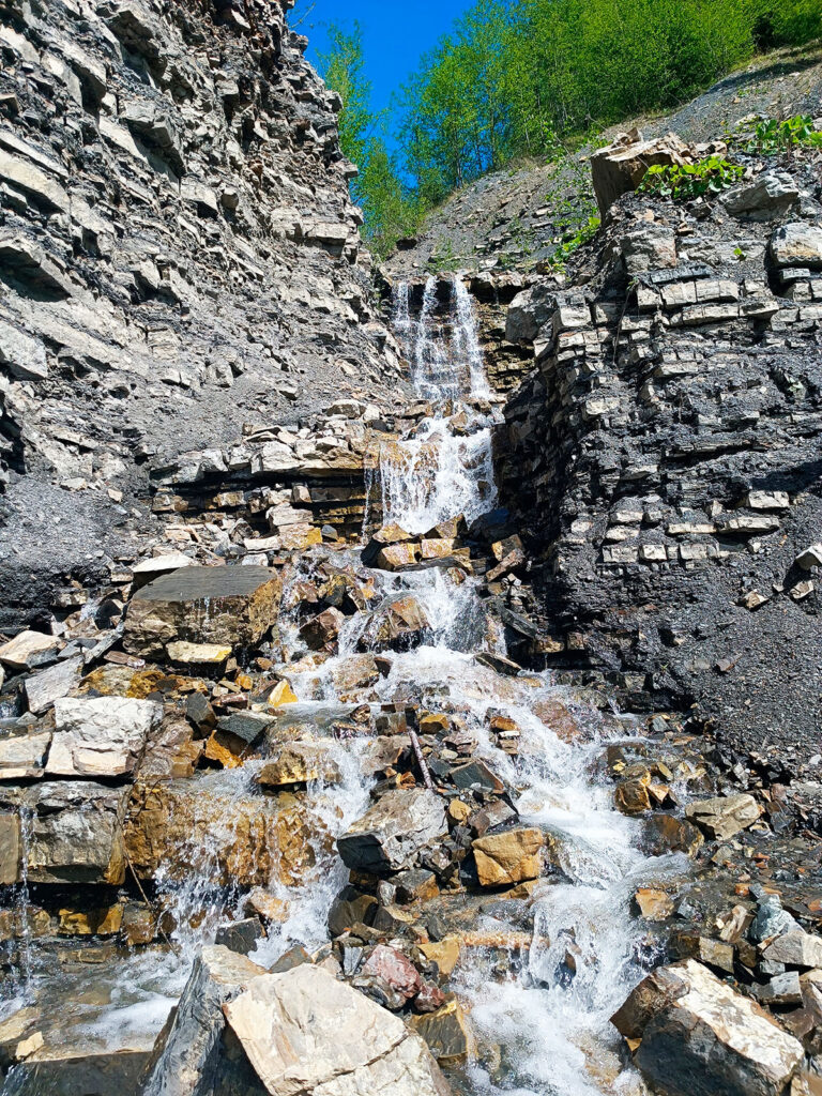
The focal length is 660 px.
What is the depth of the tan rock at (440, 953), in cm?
396.9
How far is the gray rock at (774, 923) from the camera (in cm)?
367.2
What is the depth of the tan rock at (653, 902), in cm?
418.4
